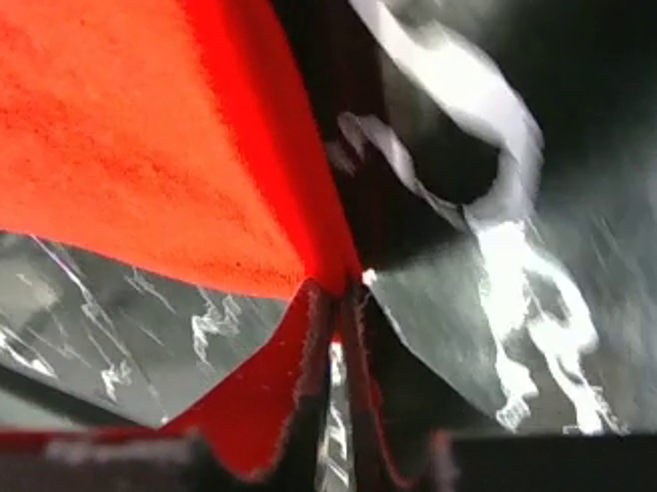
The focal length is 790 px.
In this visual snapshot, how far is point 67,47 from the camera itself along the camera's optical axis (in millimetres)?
136

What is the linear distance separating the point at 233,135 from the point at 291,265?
1.26 inches

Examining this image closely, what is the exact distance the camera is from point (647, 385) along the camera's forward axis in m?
0.138

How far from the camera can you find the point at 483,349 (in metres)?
0.154

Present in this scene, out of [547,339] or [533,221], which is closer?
[533,221]

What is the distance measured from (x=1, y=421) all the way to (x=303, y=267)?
32.0cm

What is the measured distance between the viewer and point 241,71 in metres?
0.119

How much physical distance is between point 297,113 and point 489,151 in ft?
0.103

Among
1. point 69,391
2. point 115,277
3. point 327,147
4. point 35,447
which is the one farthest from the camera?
point 69,391

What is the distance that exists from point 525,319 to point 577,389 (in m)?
0.020

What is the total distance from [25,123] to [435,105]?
0.094 metres

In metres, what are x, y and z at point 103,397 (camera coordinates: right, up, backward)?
(-0.085, -0.057, -0.303)

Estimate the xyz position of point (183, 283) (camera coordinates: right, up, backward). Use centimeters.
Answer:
(-3.6, -0.9, -19.7)

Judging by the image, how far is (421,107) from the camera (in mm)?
115

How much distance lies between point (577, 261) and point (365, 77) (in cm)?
4.4

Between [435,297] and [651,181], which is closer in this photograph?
[651,181]

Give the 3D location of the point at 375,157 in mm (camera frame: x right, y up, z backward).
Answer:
(8, 15, -128)

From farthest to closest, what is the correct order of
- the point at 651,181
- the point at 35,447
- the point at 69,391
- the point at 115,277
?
the point at 69,391
the point at 115,277
the point at 651,181
the point at 35,447

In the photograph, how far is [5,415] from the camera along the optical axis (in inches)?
15.55

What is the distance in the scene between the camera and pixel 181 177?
151 mm

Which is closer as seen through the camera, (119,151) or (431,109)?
(431,109)

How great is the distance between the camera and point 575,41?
0.309ft

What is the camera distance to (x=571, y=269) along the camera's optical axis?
0.125 meters
